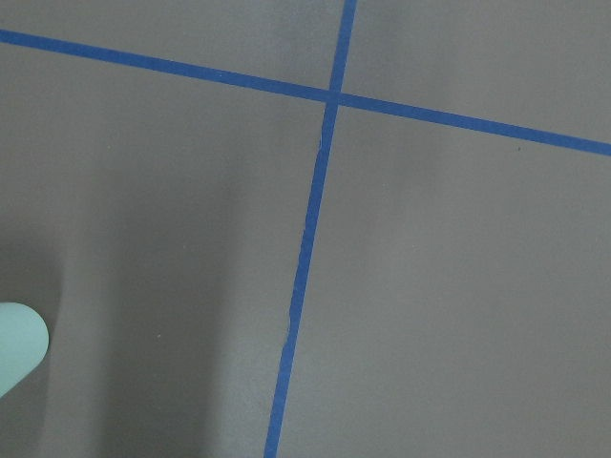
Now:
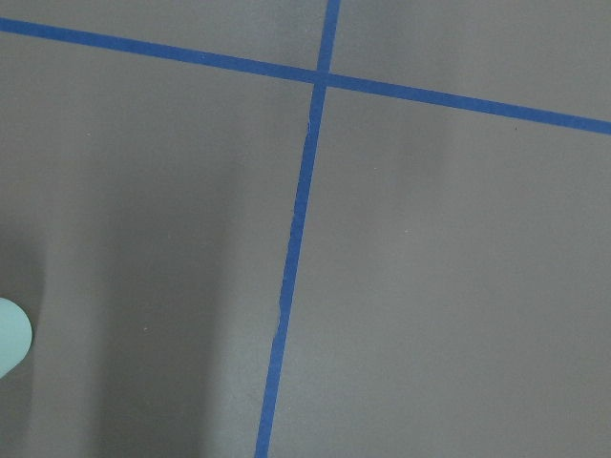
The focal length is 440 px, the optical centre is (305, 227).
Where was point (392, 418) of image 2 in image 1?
[397, 427]
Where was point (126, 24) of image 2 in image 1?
[147, 42]
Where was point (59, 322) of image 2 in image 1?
[75, 329]
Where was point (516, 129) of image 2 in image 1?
[519, 149]
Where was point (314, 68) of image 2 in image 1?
[327, 87]
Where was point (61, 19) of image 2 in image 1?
[85, 37]
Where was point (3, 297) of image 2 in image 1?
[22, 303]
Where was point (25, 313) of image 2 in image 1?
[42, 319]
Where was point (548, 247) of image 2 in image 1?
[549, 263]
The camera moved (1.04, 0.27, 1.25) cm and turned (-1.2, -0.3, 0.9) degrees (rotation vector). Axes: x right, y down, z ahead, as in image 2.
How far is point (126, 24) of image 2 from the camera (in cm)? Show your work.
In image 1: (147, 42)
Lens distortion: small
Without the rotation = (147, 42) rotated by (1.2, 0.3, -0.9) degrees = (145, 34)
Parallax in x = 145 - 126 = 19 px
Pixels from centre = 145 - 305 = -160 px
Depth = (focal length * move right - pixels from centre * move ahead) / parallax = (440 * 1.04 - (-160) * 1.25) / 19 = (457.6 - (-200)) / 19 = 657.6 / 19 = 34.6 cm
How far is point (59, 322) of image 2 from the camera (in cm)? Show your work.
In image 1: (75, 329)
Lens distortion: small
Without the rotation = (75, 329) rotated by (1.2, 0.3, -0.9) degrees = (81, 323)
Parallax in x = 81 - 59 = 22 px
Pixels from centre = 81 - 305 = -224 px
Depth = (focal length * move right - pixels from centre * move ahead) / parallax = (440 * 1.04 - (-224) * 1.25) / 22 = (457.6 - (-280)) / 22 = 737.6 / 22 = 33.5 cm
